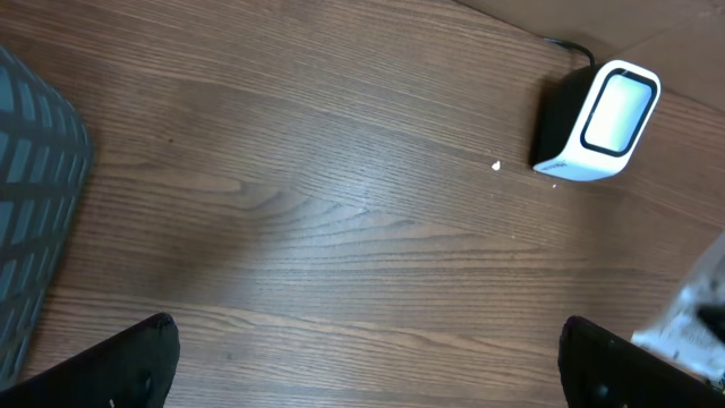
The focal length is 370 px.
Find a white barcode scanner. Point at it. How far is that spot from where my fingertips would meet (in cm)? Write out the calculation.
Where the fingertips would meet: at (360, 335), depth ~ 9.5 cm
White barcode scanner: at (600, 107), depth ~ 38.2 cm
Ahead = object depth - fingertip depth = 38.2 - 9.5 = 28.7 cm
Right of the fingertips ~ 24.9 cm
Down from the fingertips ~ -13.7 cm
Distance = sqrt(ahead**2 + right**2 + down**2) = sqrt(28.7**2 + 24.9**2 + (-13.7)**2) = 40.4 cm
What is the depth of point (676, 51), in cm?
42.9
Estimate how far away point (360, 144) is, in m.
0.391
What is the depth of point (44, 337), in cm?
31.5
